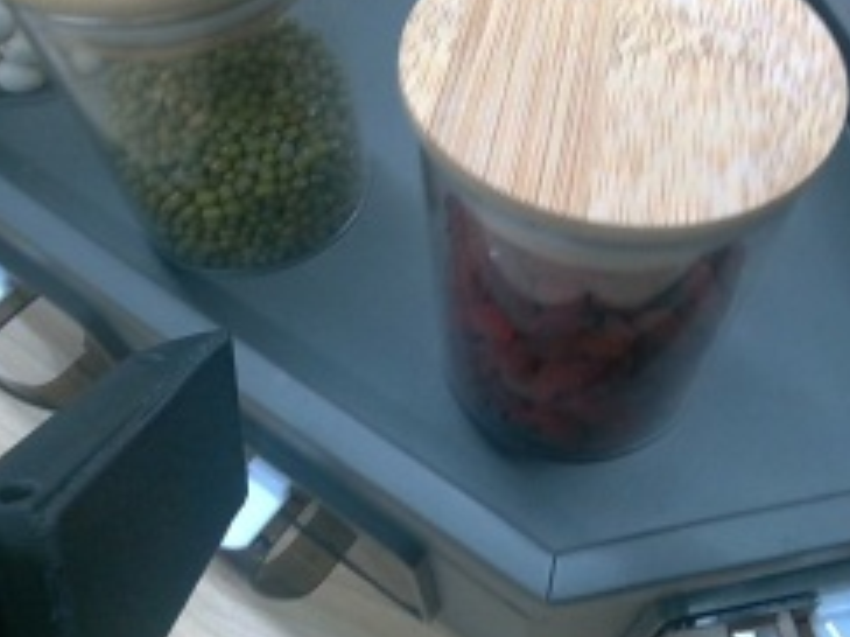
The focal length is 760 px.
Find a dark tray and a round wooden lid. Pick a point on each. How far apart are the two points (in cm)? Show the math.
Dark tray: at (694, 491), depth ≈ 15.9 cm
Round wooden lid: at (624, 75), depth ≈ 11.4 cm
Gap in the image plane ≈ 7.6 cm
Depth gap = 15.9 − 11.4 = 4.5 cm
Distance = √(gap in the image plane² + depth gap²) = √(7.6² + 4.5²) = 8.8 cm
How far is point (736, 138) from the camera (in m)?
0.107
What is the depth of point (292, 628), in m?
0.240
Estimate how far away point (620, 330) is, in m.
0.123
